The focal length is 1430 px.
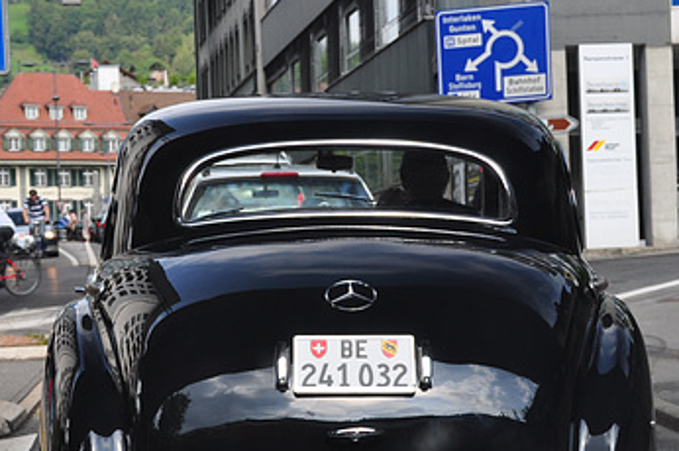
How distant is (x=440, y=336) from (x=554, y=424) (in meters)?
0.42

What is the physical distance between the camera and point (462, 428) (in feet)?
13.6

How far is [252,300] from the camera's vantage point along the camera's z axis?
4317mm

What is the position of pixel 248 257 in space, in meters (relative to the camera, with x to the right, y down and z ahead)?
(-0.29, 0.10, 4.61)

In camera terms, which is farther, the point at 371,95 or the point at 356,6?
the point at 356,6

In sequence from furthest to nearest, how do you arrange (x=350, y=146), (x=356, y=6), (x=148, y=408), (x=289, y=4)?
(x=289, y=4) > (x=356, y=6) > (x=350, y=146) > (x=148, y=408)

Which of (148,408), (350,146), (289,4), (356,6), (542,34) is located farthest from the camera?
(289,4)

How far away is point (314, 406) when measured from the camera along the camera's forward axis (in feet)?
13.6

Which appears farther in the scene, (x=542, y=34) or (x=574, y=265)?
(x=542, y=34)

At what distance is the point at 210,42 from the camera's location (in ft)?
232

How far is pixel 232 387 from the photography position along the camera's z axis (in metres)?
4.18

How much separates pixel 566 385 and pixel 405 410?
1.59 ft

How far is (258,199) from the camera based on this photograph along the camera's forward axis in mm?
5400

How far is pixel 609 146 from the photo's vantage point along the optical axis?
29134 millimetres

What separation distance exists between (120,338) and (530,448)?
1284 mm

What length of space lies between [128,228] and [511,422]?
184cm

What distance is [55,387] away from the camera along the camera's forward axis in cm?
440

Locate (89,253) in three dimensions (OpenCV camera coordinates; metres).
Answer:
(-8.27, 0.94, 47.05)

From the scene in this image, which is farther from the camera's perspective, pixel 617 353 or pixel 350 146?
pixel 350 146

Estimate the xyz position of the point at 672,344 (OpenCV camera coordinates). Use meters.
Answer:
(2.99, 1.07, 12.87)

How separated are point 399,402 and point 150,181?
1.64 m

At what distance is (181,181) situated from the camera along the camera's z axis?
17.6 feet

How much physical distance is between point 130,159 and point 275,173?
59cm
